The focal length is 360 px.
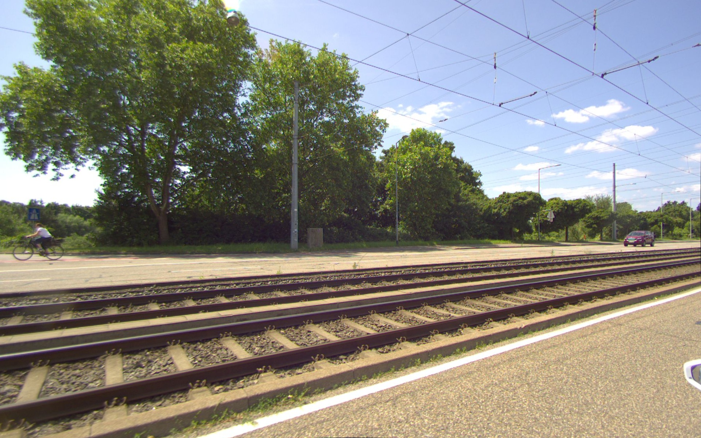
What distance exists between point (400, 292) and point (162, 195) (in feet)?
85.4

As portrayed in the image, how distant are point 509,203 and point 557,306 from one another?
34.7 m

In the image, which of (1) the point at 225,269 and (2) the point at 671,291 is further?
(1) the point at 225,269

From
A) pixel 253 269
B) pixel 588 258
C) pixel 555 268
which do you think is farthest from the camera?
pixel 588 258

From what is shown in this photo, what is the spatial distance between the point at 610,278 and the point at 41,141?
33.7 metres

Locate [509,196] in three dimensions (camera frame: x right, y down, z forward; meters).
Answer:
(17.25, -2.69, 39.61)

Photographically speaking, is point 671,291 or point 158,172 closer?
point 671,291

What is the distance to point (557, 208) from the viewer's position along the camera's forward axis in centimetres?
4493

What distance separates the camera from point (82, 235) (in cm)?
2677

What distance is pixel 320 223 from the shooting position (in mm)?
28868

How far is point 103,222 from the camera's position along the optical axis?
27.4m

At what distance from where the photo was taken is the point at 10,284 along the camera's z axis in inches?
361

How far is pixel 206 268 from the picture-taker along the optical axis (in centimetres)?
1306

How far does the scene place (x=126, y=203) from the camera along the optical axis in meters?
27.5

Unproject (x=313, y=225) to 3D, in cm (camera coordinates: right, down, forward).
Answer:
(-328, 27, 2976)

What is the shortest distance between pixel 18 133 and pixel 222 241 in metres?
14.2

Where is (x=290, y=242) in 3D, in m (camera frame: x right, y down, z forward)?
(-4.46, 1.46, 25.78)

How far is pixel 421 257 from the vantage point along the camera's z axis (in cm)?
1795

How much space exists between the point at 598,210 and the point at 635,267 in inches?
1771

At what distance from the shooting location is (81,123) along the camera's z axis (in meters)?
24.2

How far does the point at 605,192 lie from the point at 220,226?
204 feet

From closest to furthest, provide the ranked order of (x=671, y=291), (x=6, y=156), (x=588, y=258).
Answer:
(x=671, y=291) < (x=588, y=258) < (x=6, y=156)

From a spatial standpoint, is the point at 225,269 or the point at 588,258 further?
the point at 588,258
